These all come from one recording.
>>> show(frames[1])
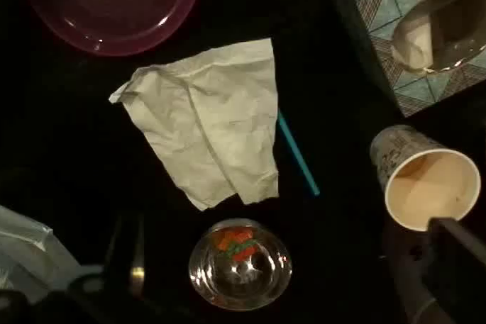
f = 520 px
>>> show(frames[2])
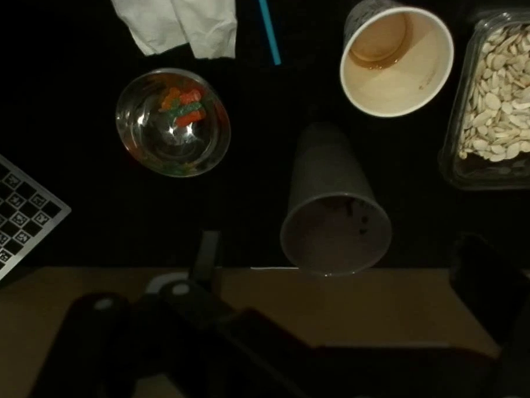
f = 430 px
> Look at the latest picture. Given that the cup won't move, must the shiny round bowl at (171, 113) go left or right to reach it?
Right.
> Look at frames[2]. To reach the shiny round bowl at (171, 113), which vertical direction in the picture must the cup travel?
Up.
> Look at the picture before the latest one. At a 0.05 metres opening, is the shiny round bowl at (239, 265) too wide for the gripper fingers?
Yep.
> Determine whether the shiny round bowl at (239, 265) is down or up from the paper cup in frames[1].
Down.
